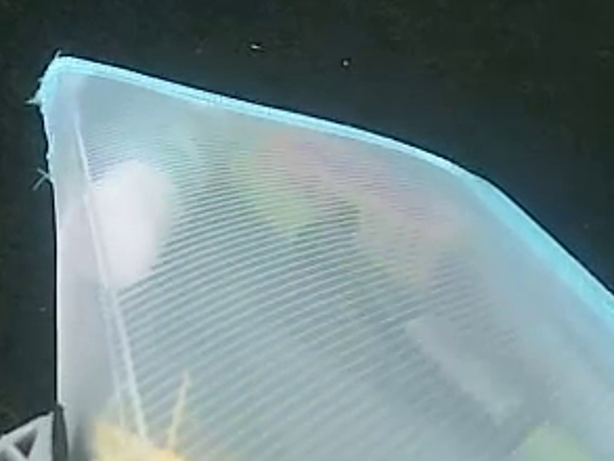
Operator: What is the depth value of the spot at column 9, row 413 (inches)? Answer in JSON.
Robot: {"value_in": 9.1}
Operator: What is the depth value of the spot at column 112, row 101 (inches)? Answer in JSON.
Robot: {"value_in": 10.5}
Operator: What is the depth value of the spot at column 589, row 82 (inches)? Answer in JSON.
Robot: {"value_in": 13.2}
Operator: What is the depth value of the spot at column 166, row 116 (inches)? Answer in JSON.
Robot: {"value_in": 10.6}
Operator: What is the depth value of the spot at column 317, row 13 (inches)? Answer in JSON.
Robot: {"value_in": 12.4}
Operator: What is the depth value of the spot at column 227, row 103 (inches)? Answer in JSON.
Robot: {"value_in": 11.0}
